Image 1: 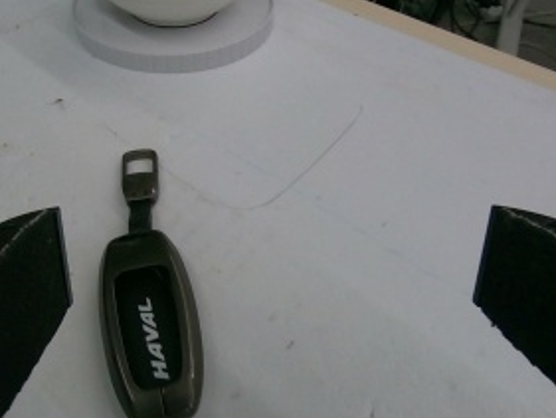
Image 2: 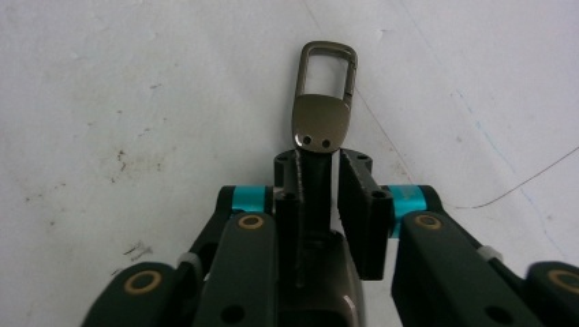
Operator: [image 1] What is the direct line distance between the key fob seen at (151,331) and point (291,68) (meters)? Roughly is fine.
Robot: Somewhere around 0.23m.
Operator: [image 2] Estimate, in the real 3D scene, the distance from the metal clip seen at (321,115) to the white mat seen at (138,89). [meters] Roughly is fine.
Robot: Just about 0.07m.
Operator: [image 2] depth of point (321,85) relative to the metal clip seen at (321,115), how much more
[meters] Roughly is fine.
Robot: Depth difference is 0.02m.
